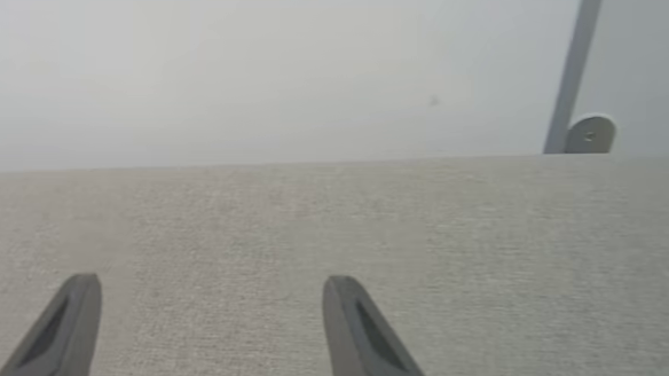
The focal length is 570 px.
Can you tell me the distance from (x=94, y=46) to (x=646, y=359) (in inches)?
18.66

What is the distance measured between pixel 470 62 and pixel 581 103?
5.48 inches

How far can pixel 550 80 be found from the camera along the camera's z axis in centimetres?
54.3

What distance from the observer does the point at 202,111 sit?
1.805 ft

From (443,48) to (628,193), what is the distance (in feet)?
0.692

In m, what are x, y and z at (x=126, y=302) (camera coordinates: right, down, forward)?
(-0.106, 0.059, 0.276)

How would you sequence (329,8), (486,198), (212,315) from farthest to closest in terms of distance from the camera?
(329,8) > (486,198) > (212,315)

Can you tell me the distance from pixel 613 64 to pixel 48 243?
525 mm

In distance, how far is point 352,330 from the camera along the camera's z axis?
3.80 inches

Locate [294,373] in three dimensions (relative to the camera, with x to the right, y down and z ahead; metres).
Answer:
(-0.017, 0.081, 0.248)

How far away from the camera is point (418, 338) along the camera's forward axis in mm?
267

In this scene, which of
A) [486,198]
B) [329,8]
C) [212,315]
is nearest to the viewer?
[212,315]

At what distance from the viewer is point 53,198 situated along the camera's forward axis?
354 millimetres

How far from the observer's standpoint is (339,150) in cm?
58.3

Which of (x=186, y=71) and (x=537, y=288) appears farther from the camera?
(x=186, y=71)

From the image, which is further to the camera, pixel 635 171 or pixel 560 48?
pixel 560 48

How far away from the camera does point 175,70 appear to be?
1.715ft

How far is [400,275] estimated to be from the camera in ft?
0.979

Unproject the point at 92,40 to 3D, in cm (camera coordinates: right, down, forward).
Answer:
(-22.7, -14.0, 50.1)

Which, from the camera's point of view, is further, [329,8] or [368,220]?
[329,8]

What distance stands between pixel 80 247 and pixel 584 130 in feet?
1.664

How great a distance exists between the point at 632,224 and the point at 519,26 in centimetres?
22.8

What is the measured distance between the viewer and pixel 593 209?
13.84 inches
